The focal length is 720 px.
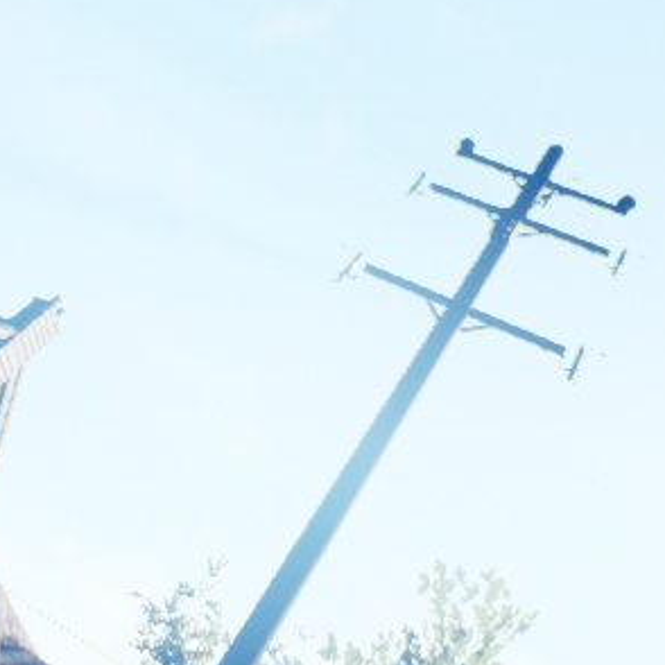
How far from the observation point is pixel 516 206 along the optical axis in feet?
26.6

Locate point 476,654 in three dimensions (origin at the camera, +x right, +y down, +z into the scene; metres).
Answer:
(1.35, 3.07, 6.67)

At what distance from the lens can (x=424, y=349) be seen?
6.39 m

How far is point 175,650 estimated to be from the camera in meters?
39.4

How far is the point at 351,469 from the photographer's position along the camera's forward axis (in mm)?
5391

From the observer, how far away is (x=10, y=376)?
18.5 m

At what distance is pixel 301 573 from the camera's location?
187 inches

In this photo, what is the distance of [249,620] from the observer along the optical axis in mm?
4430

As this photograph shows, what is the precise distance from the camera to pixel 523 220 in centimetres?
807

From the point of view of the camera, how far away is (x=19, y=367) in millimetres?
18707
